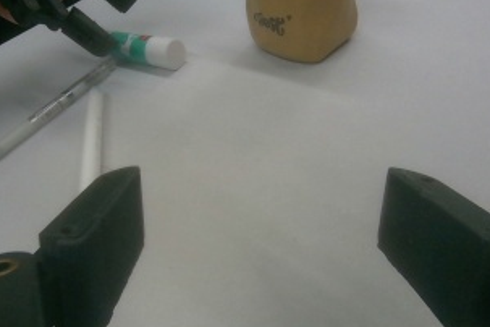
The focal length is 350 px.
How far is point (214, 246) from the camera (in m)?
0.181
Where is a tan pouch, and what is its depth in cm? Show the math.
Location: (301, 12)
Opposite edges: (248, 16), (356, 16)
Span in the image = 356 − 248 = 108 px
True span ≈ 8.1 cm
Distance = focal length × true span ÷ span in the image = 350 × 8.1 ÷ 108 = 26.2 cm
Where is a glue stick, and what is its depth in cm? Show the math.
Location: (159, 52)
Opposite edges: (146, 64), (150, 35)
Span in the image = √((150 − 146)² + (64 − 35)²) = 29 px
True span ≈ 2.5 cm
Distance = focal length × true span ÷ span in the image = 350 × 2.5 ÷ 29 = 30.2 cm
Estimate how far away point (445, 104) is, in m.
0.211
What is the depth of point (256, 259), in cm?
17.0
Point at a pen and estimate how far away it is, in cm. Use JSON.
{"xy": [42, 117], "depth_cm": 29.8}
